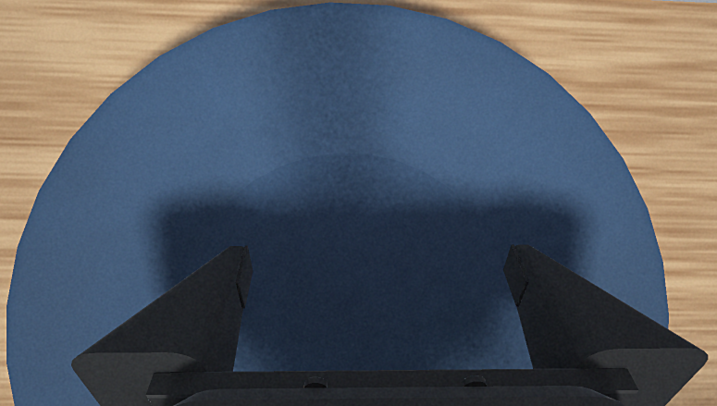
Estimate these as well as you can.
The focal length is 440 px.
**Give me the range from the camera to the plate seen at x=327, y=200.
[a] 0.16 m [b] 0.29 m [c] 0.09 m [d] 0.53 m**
a

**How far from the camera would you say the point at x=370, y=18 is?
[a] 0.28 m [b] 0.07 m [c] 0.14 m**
c

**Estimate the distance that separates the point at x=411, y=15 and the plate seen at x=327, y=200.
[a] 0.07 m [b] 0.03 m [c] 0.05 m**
a

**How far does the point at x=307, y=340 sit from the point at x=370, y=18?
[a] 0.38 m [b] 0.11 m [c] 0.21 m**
b

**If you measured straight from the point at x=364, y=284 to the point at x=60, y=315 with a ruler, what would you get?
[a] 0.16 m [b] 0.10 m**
b

